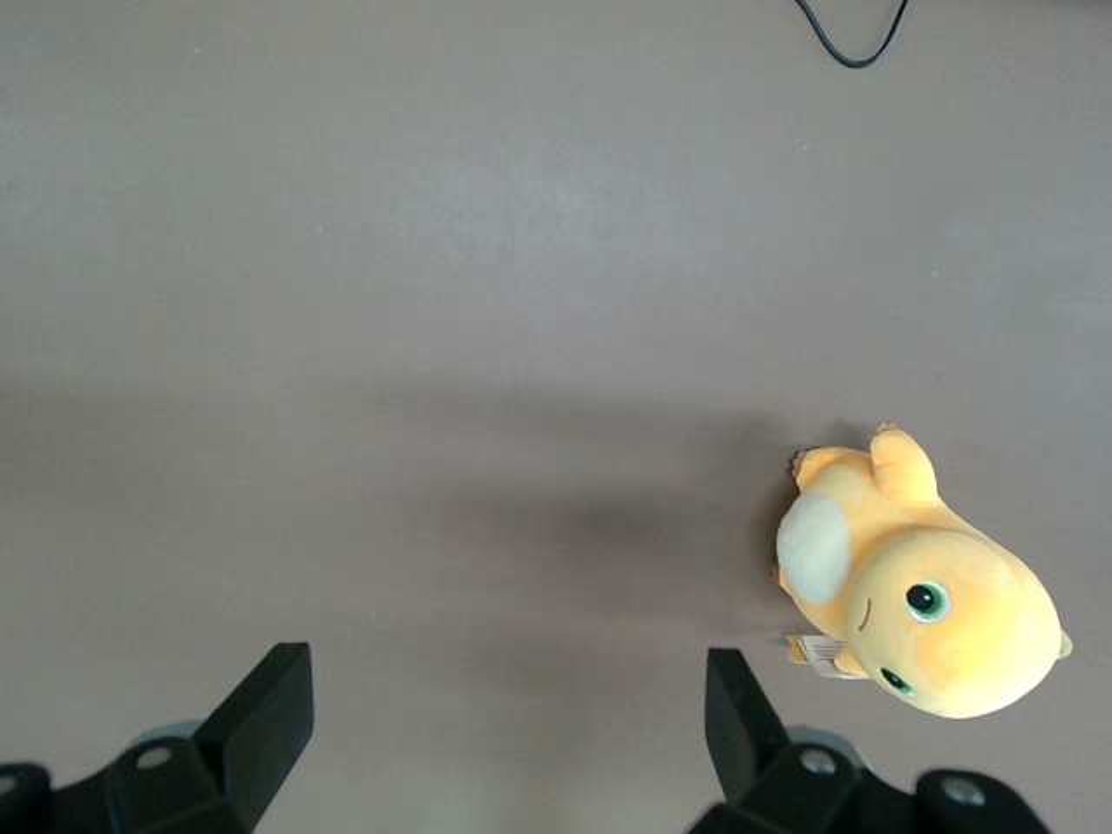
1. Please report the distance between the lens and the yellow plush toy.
0.440 m
